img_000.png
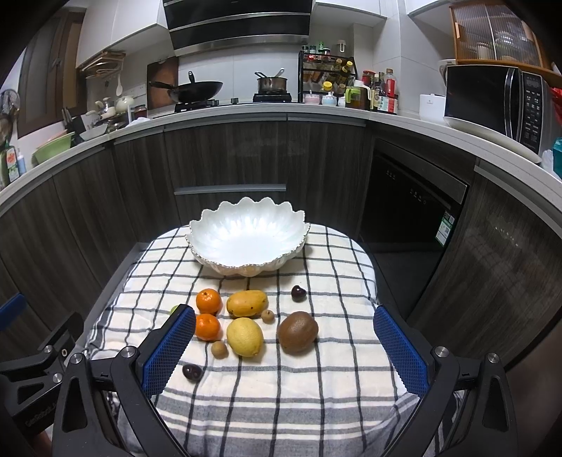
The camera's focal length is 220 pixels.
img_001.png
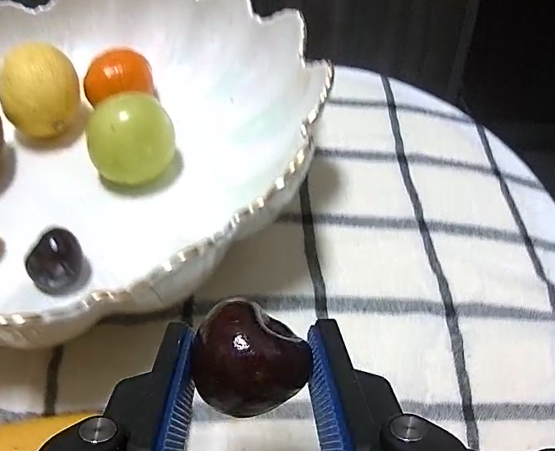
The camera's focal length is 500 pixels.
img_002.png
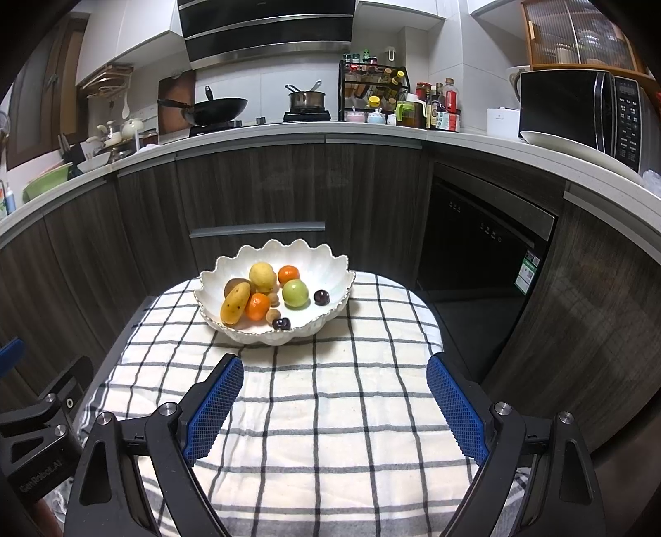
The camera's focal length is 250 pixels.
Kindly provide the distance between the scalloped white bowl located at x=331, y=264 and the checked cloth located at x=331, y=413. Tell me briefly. About 0.30 m.
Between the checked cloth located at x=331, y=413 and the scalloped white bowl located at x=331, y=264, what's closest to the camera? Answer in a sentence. The checked cloth is nearer.
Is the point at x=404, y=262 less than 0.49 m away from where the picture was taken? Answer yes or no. No.
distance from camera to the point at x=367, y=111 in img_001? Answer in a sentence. It's 0.33 m away.
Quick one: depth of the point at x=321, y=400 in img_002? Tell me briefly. Approximately 0.31 m.
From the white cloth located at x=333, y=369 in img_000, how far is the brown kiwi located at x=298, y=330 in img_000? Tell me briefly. roughly 0.09 m
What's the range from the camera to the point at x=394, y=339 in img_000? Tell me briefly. 0.08 m.
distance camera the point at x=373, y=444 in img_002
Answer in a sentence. Its depth is about 0.26 m.
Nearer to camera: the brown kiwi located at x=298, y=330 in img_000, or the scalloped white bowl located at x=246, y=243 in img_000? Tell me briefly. The brown kiwi.
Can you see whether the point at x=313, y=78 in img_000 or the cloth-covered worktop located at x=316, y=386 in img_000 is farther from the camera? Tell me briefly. Farther: the point at x=313, y=78 in img_000
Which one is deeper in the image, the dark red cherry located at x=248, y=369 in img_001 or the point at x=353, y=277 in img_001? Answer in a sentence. The point at x=353, y=277 in img_001 sits farther back.
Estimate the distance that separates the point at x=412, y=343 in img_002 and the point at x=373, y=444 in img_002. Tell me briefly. 0.19 m
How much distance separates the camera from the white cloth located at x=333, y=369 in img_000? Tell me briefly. 0.28 m.
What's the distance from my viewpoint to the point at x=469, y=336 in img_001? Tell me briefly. About 0.22 m from the camera.
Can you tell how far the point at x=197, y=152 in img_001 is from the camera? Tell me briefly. Roughly 0.29 m.
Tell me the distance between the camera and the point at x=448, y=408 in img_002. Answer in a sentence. It's roughly 0.09 m from the lens.
